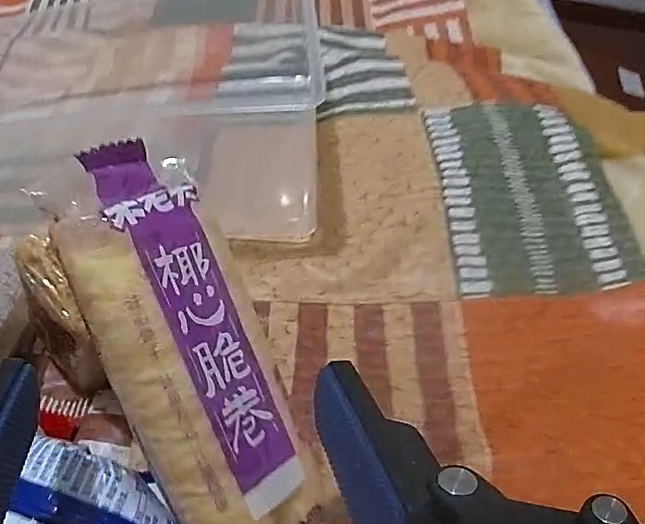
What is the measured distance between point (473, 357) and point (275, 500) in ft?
0.36

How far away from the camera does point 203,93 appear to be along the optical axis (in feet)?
1.12

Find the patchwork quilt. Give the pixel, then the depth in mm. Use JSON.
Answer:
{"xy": [546, 271], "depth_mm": 238}

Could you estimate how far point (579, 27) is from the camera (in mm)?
1621

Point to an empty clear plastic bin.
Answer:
(119, 102)

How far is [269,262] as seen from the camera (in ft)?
0.80

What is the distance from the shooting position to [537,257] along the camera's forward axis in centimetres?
24.3

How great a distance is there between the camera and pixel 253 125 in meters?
0.20

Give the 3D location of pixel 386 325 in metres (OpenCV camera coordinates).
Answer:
(0.026, 0.025, 0.222)

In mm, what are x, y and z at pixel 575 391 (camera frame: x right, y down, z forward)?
(100, 48, 193)

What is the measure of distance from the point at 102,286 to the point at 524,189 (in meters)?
0.22

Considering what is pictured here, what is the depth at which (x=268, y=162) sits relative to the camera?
0.22 m

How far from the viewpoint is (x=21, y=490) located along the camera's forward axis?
0.378ft

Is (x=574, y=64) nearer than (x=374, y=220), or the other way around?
(x=374, y=220)

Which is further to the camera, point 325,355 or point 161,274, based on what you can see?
point 325,355

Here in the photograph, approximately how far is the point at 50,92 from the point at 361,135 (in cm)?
23.8

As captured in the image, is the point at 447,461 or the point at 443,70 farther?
the point at 443,70

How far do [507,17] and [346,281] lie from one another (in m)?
0.40

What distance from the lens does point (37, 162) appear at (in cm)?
20.9

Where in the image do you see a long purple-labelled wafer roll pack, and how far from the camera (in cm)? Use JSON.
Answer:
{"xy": [198, 344], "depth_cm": 12.8}
